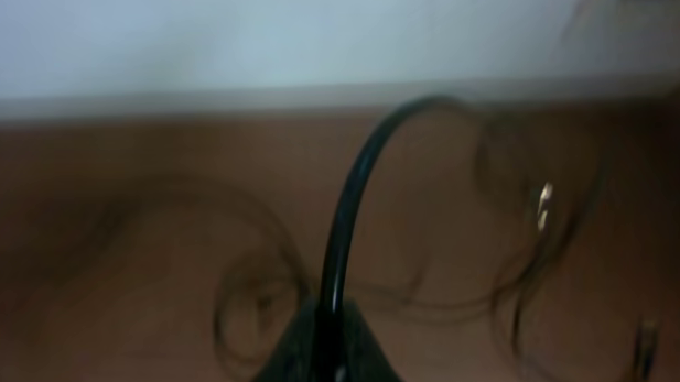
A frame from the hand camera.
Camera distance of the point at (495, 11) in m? approx. 0.457 metres
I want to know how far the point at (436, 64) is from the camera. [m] approx. 0.538 metres
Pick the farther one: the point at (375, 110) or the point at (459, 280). the point at (375, 110)
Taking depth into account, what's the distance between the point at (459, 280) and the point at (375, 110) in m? approx. 0.286 metres
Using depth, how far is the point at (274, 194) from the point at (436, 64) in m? approx. 0.310 metres
